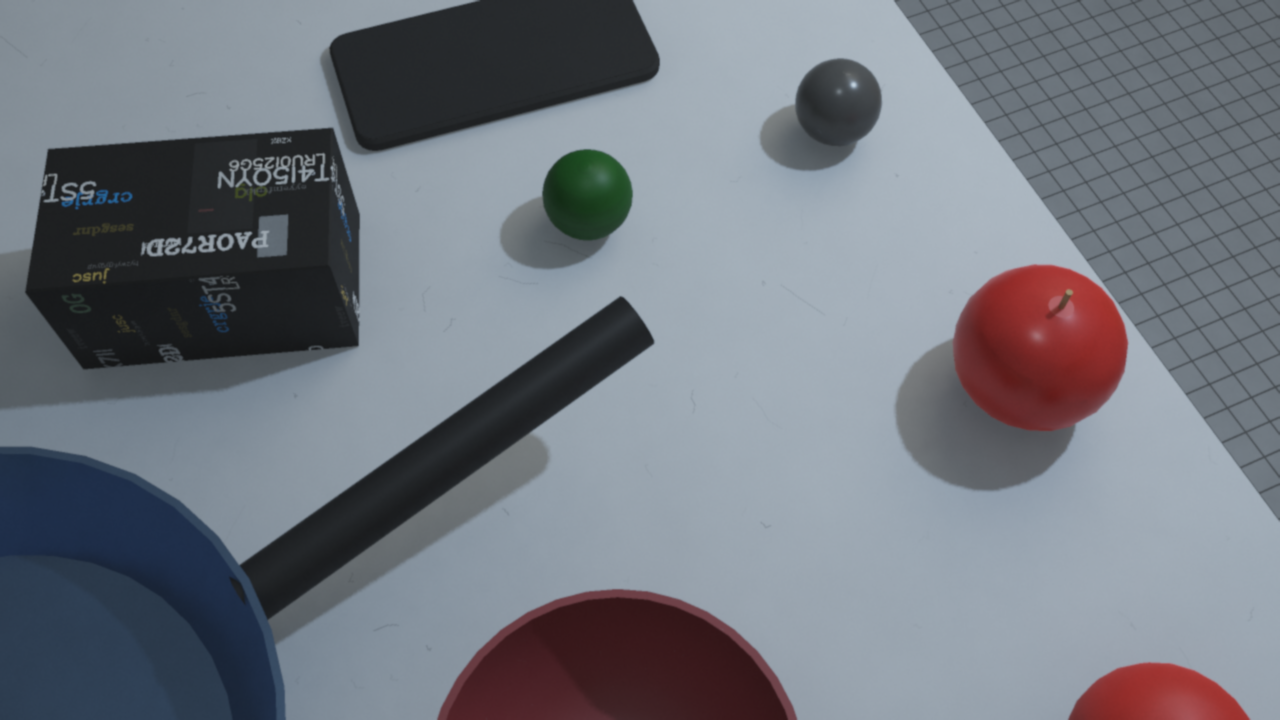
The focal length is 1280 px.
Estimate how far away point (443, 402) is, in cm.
53.2
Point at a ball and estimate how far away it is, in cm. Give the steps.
Pixel: (587, 194)
Opposite edges: (587, 149), (587, 240)
Apparent size = 240 - 149 = 91 px
Real size: about 3.9 cm
Depth = focal length * real size / apparent size = 1280 * 3.9 / 91 = 54.9 cm
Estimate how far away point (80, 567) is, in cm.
49.0
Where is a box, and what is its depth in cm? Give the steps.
Pixel: (198, 248)
Opposite edges: (30, 261), (359, 237)
Apparent size = sqrt((359 - 30)^2 + (261 - 237)^2) = 330 px
Real size: about 12.8 cm
Depth = focal length * real size / apparent size = 1280 * 12.8 / 330 = 49.6 cm
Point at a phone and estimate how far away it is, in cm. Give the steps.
Pixel: (485, 64)
Opposite edges: (343, 96), (641, 19)
Apparent size = sqrt((641 - 343)^2 + (96 - 19)^2) = 308 px
Real size: about 14.9 cm
Depth = focal length * real size / apparent size = 1280 * 14.9 / 308 = 61.9 cm
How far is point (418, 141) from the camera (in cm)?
60.0
